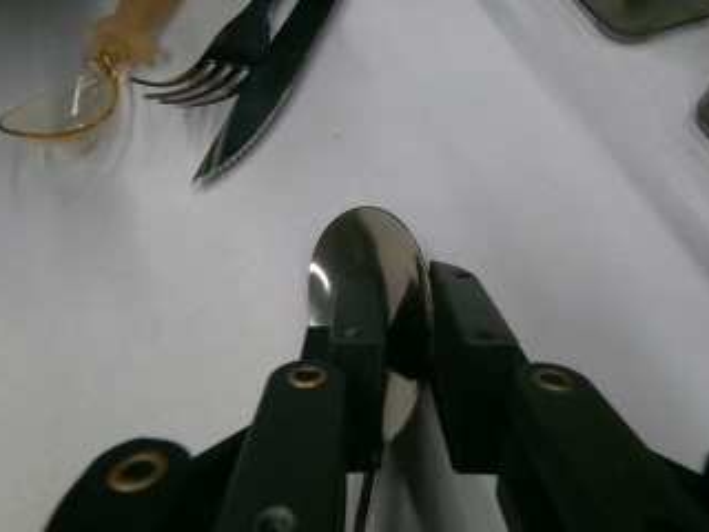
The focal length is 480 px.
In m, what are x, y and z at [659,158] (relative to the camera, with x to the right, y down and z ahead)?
(0.088, -0.031, 0.138)

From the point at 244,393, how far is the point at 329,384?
0.056m

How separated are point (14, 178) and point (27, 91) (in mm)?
39

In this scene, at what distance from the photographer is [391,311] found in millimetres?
90

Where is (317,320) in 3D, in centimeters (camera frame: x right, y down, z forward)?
(-0.8, 1.2, 10.4)

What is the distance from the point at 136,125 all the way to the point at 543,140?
13.0cm

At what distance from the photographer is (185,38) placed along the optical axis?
6.91 inches

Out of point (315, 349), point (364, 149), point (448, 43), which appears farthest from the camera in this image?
point (448, 43)

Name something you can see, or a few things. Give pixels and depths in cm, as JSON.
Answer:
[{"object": "metal spoon", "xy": [362, 249], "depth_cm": 10.0}]

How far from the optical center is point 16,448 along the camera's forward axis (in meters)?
0.112

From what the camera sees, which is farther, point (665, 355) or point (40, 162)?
point (40, 162)

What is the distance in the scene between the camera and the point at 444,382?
3.17 inches

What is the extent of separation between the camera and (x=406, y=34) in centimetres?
17.0

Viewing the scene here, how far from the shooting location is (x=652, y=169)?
13.6 cm

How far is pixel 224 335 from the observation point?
0.121 meters

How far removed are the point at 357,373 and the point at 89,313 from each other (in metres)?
0.090

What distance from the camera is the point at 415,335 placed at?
0.088 m

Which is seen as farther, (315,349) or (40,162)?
(40,162)
